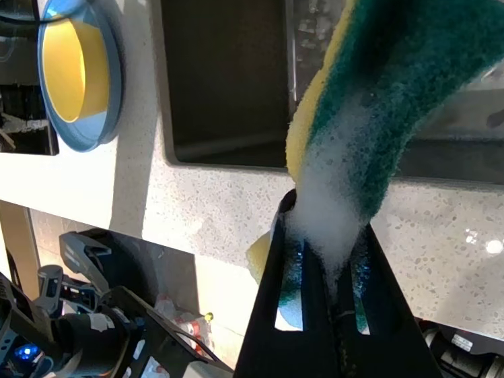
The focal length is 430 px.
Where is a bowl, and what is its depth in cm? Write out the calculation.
Pixel: (68, 98)
Endpoints: (68, 19), (82, 118)
Span in the image = √((82 - 68)² + (118 - 19)²) = 100 px
Actual span ≈ 12.5 cm
Depth = focal length × actual span / span in the image = 430 × 12.5 / 100 = 53.8 cm
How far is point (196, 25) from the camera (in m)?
0.49
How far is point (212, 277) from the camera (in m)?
1.90
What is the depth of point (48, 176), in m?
0.73
